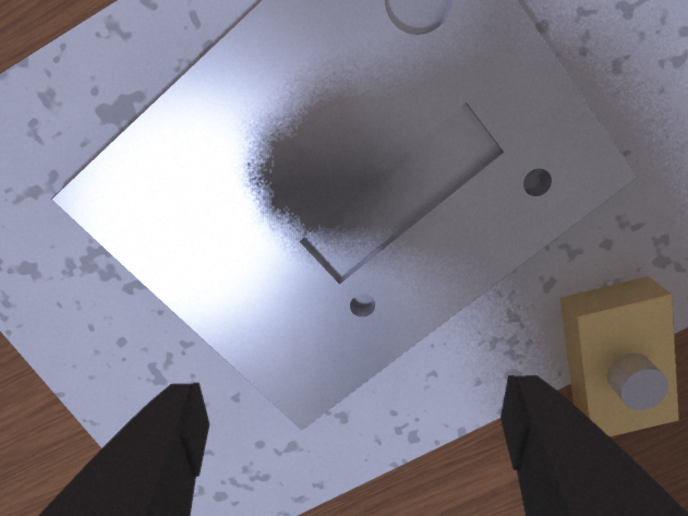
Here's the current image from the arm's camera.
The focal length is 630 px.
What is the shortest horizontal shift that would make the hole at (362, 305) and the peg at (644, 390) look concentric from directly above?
0.116 m.
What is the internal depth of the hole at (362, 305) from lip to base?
0.008 m.
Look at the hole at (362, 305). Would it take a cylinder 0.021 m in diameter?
No.
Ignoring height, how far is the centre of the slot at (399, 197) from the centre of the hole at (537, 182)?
0.053 m.
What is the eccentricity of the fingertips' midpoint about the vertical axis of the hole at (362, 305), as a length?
0.027 m.
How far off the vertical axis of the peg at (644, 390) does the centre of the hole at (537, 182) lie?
0.093 m.
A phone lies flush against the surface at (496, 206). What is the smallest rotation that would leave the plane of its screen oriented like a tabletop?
0 deg.
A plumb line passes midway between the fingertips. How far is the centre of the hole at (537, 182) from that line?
0.082 m.
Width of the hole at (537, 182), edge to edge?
0.011 m.
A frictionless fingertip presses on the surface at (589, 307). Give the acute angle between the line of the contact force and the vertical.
90 deg.
